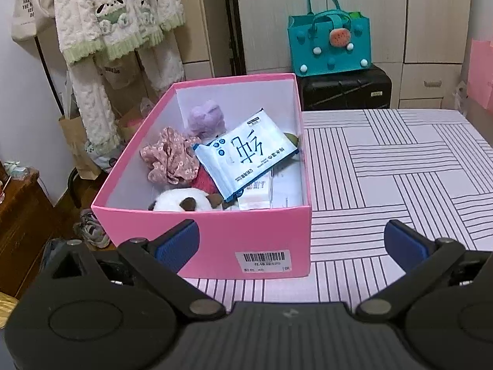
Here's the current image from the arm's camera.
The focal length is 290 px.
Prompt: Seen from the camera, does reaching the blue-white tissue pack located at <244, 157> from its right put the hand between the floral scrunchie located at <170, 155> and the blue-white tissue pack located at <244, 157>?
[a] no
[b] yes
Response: [a] no

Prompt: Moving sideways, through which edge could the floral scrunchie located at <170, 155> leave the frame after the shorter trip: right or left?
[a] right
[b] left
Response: [b] left

